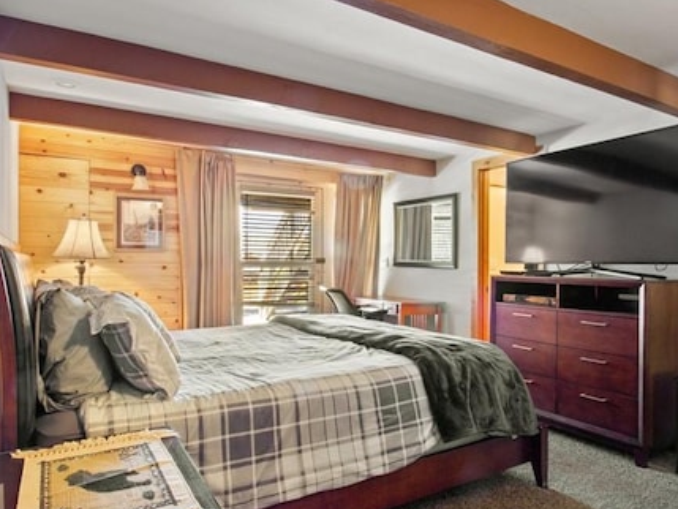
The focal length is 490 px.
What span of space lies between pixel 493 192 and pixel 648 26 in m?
3.19

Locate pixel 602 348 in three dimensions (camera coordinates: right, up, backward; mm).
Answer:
(1725, -614, -3176)

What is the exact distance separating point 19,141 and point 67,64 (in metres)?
2.23

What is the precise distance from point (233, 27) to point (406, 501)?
242 centimetres

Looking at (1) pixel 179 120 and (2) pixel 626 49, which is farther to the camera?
(1) pixel 179 120

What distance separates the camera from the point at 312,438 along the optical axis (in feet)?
6.49

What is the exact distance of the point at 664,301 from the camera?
3.08m

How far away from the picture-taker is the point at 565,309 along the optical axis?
3.42 meters

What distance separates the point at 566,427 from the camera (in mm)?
3409

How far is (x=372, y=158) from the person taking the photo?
5184 millimetres

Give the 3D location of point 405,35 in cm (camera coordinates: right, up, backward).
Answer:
(34, 112, -254)

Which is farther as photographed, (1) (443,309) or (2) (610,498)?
(1) (443,309)

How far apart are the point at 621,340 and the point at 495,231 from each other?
2378 millimetres

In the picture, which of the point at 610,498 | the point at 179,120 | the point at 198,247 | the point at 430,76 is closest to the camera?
the point at 610,498

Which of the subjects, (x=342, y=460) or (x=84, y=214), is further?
(x=84, y=214)

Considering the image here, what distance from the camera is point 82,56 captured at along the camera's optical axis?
2.59 metres

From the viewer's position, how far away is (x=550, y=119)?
3964 millimetres

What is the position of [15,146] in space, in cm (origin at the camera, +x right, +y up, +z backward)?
(-253, 84, -393)

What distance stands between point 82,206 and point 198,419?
3.49 metres

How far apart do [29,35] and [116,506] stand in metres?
2.39

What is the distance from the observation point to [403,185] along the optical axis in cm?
604

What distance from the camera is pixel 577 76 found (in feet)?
8.41

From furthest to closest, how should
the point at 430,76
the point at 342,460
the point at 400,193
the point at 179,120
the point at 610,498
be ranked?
the point at 400,193
the point at 179,120
the point at 430,76
the point at 610,498
the point at 342,460
